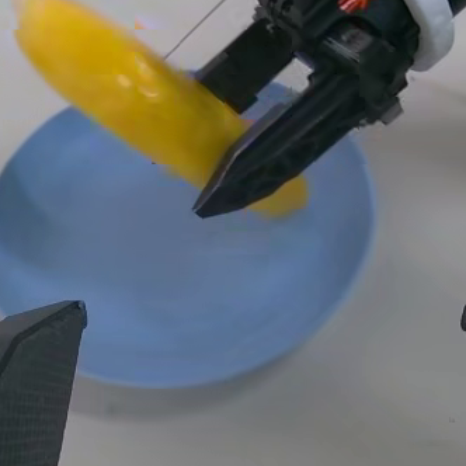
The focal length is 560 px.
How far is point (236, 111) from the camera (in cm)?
24.2
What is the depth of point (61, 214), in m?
0.288
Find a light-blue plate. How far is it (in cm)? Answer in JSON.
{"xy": [128, 305], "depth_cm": 25.6}
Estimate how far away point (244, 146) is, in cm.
20.0
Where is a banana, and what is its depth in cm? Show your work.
Location: (128, 87)
Endpoints: (16, 9), (222, 155)
Span in pixels = √((222 - 16)² + (155 - 9)²) = 252 px
Real span ≈ 8.9 cm
Depth = focal length · real span / span in pixels = 560 · 8.9 / 252 = 19.8 cm
